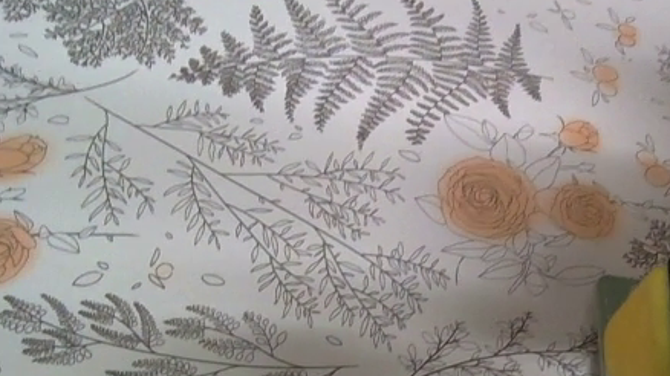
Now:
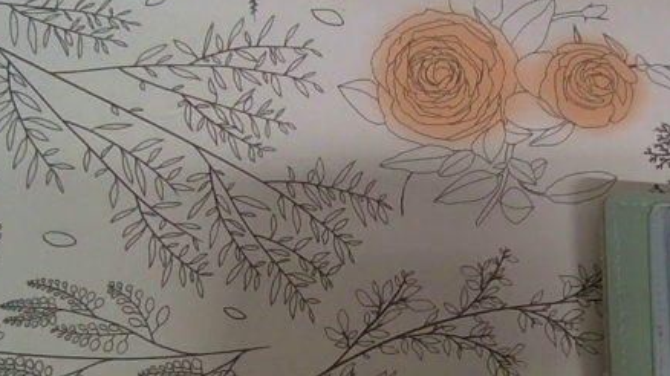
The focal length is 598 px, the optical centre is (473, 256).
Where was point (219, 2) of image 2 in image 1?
[338, 140]
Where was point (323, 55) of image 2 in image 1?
[405, 178]
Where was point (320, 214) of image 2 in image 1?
[399, 278]
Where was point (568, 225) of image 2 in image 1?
[572, 299]
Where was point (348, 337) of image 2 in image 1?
[415, 363]
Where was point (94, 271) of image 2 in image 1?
[235, 303]
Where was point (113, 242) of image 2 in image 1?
[251, 285]
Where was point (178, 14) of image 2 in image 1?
[310, 145]
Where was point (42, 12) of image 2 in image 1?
[220, 137]
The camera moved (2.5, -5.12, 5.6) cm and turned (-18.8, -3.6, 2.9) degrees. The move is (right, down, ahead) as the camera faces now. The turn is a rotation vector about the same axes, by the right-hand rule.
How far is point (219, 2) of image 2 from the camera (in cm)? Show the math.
Match in image 1: (338, 140)
Lens distortion: small
With the camera's turn undone = (338, 140) rotated by (18.8, 3.6, -2.9) degrees = (351, -75)
Disparity in x = 351 − 219 = 132 px
Pixels from centre = 351 − 473 = -122 px
Depth = (focal length × move right − pixels from centre × move ahead) / disparity = (598 × 2.5 − (-122) × 5.6) / 132 = (1495 − (-683.2)) / 132 = 2178.2 / 132 = 16.5 cm
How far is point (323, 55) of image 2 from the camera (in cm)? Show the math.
Match in image 1: (405, 178)
Lens distortion: small
With the camera's turn undone = (405, 178) rotated by (18.8, 3.6, -2.9) degrees = (429, -34)
Disparity in x = 429 − 323 = 106 px
Pixels from centre = 429 − 473 = -44 px
Depth = (focal length × move right − pixels from centre × move ahead) / disparity = (598 × 2.5 − (-44) × 5.6) / 106 = (1495 − (-246.4)) / 106 = 1741.4 / 106 = 16.4 cm
